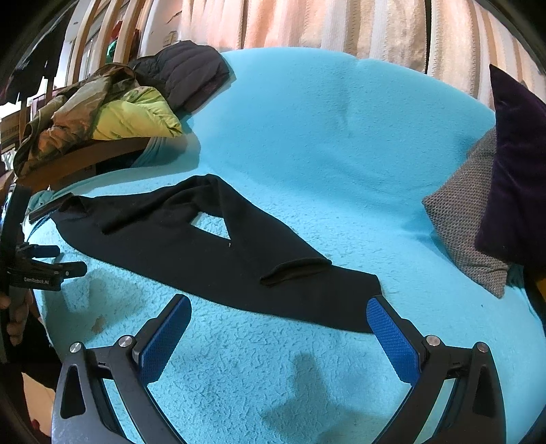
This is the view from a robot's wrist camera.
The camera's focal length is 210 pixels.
camera-to-spot at 342,165 distance: 54.7 cm
camera-to-spot at 327,109 distance: 51.7 cm
camera-to-spot at 394,222 distance: 53.1 cm
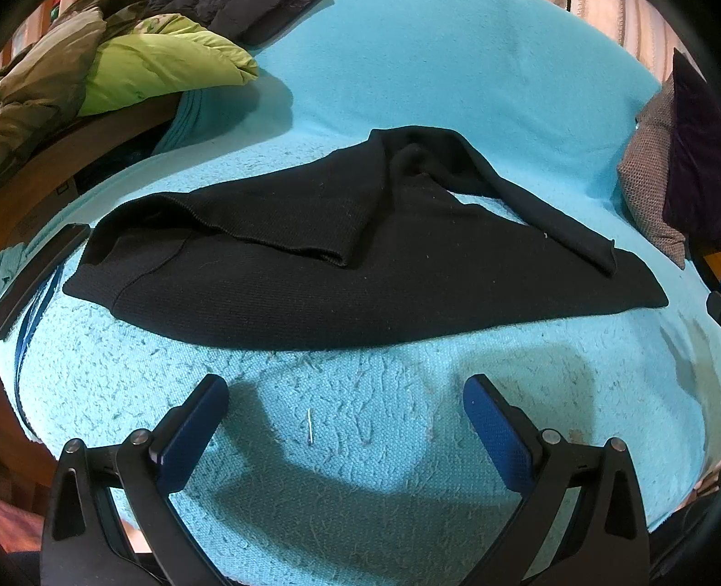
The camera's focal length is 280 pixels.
camera-to-spot at 401,90 distance: 45.5 cm
camera-to-spot at 222,143 distance: 44.7 cm
camera-to-spot at 377,220 distance: 19.6 cm
